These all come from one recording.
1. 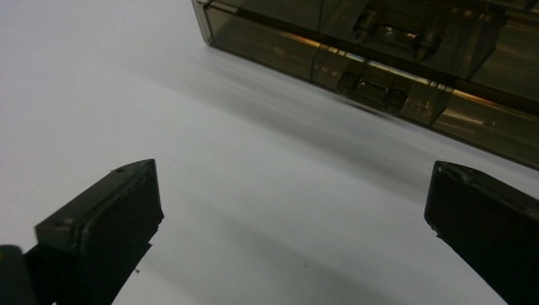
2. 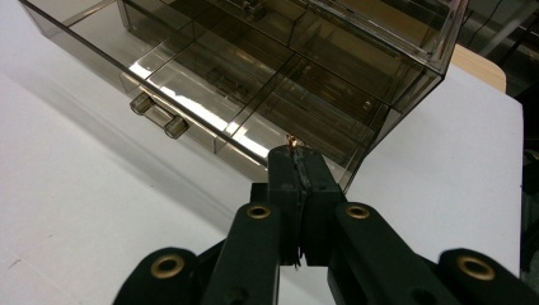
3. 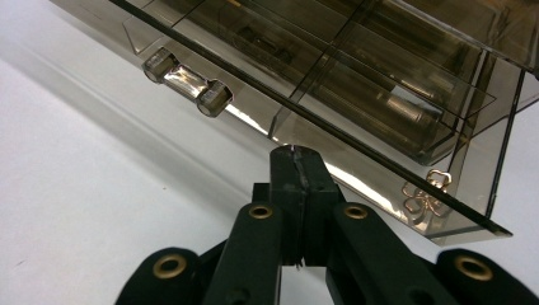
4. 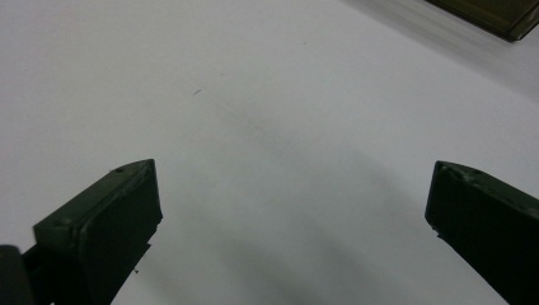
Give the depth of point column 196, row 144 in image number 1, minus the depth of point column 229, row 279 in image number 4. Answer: 3.6 cm
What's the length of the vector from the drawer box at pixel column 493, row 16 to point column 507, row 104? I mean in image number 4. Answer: Approximately 6.9 cm
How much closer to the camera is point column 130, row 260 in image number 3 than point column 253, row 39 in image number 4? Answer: 7.0 cm
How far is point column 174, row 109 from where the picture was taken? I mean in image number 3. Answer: Approximately 15.2 cm
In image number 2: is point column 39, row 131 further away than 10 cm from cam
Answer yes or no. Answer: Yes
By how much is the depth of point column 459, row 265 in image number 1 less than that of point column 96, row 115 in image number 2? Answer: 8.2 cm
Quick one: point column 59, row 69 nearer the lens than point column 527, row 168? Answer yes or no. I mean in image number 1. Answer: No
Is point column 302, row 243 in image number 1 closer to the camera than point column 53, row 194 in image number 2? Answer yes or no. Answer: Yes
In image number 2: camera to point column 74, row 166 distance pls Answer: Approximately 18.0 cm
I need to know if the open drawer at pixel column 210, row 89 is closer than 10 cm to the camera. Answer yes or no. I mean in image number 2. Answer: No
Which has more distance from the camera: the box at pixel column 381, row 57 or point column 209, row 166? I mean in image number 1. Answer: Point column 209, row 166
